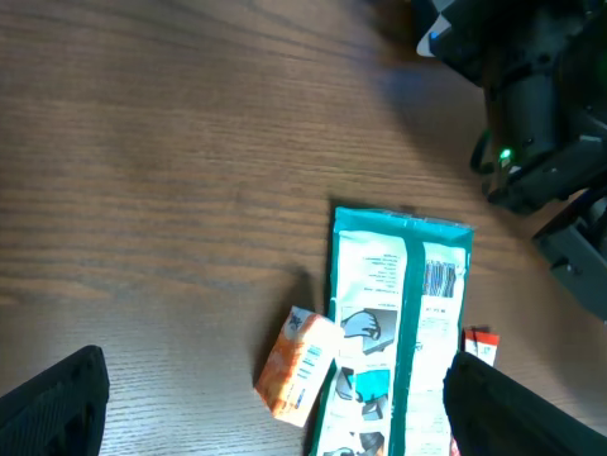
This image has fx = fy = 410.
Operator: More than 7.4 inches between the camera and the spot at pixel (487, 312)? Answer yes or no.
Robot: Yes.
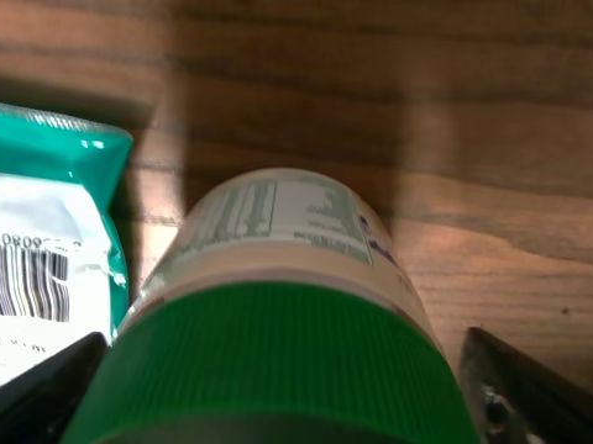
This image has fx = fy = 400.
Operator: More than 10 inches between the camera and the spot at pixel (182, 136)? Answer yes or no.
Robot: No.
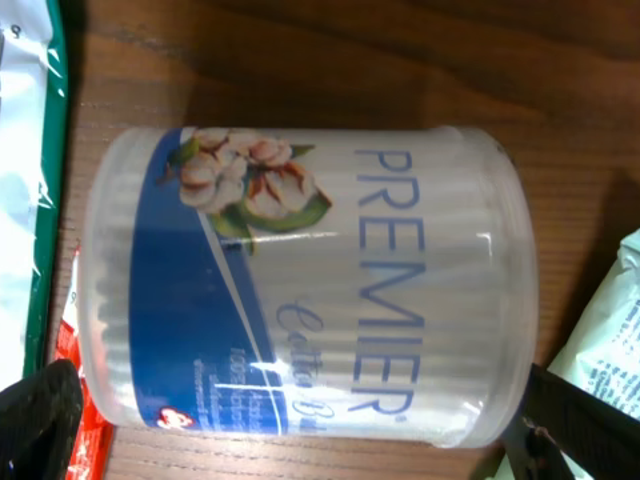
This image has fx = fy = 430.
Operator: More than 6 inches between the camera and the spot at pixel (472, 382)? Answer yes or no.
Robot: No.
